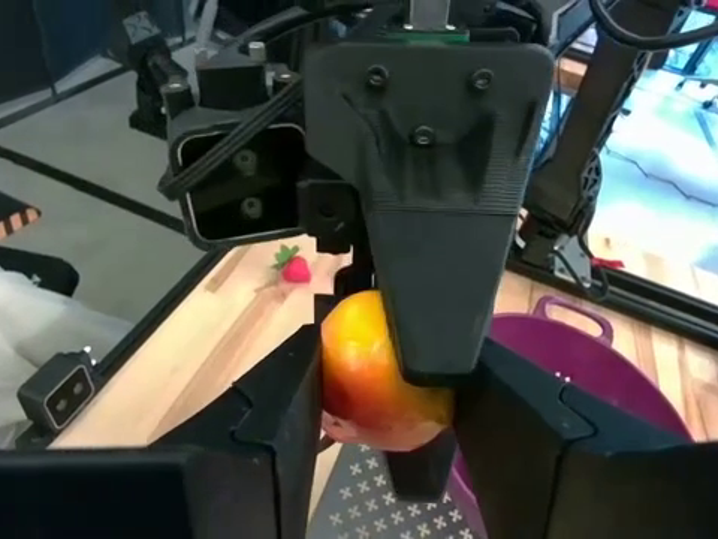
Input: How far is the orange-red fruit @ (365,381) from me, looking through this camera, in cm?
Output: 8.9cm
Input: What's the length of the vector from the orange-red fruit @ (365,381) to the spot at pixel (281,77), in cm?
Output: 11.1cm
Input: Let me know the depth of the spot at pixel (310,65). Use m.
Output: 0.112m
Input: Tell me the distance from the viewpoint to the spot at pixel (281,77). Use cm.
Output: 15.8cm
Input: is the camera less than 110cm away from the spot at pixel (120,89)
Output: no
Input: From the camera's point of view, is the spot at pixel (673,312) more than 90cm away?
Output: no
